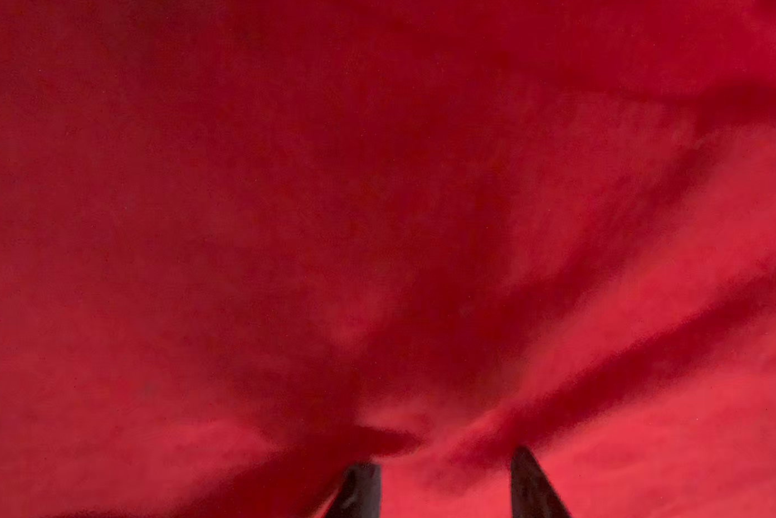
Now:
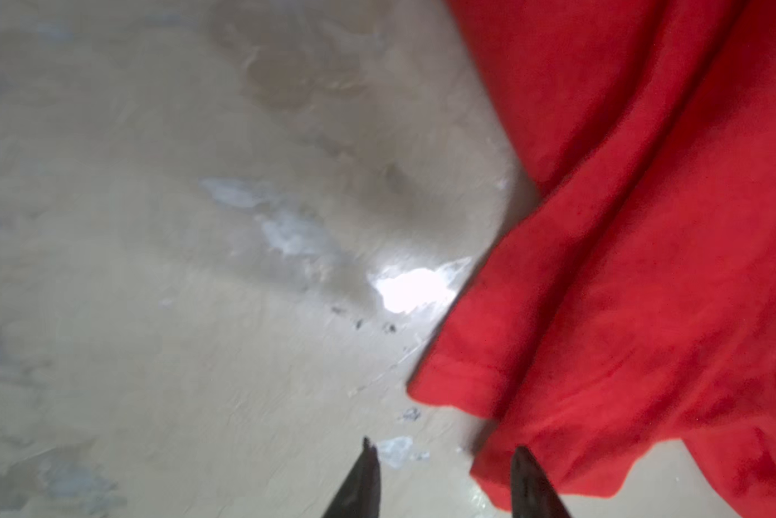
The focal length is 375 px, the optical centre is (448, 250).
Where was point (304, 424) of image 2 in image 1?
out of view
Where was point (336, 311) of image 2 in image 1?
out of view
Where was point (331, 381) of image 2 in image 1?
out of view
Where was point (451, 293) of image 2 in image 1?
out of view
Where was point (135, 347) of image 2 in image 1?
out of view
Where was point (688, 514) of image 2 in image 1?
out of view
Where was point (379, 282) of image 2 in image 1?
out of view
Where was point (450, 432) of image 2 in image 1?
out of view
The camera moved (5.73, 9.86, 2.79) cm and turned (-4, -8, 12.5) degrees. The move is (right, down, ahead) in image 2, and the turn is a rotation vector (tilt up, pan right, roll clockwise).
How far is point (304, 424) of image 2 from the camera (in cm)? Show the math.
In image 1: out of view, so can't triangulate
Estimated depth ≈ 13.4 cm
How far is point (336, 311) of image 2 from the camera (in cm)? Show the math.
In image 1: out of view, so can't triangulate
Estimated depth ≈ 11.6 cm
